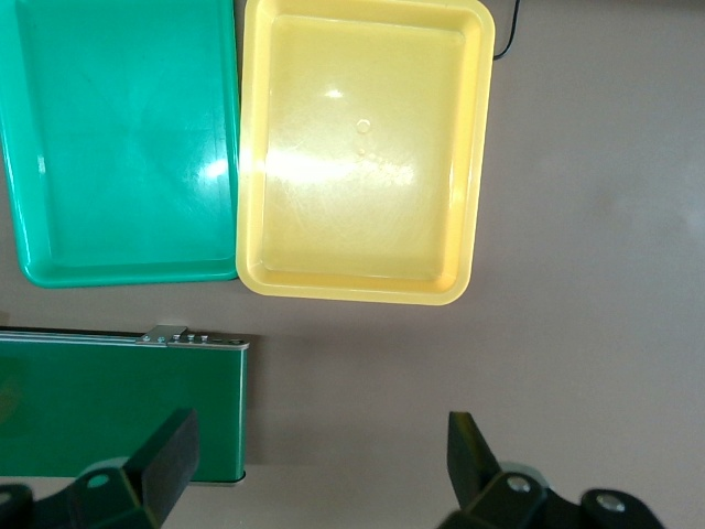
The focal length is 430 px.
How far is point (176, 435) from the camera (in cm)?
13.2
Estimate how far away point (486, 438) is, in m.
0.546
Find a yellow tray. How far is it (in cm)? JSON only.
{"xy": [366, 93], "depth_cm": 48.1}
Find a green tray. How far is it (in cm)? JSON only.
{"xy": [121, 115], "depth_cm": 47.2}
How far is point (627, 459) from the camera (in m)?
0.560
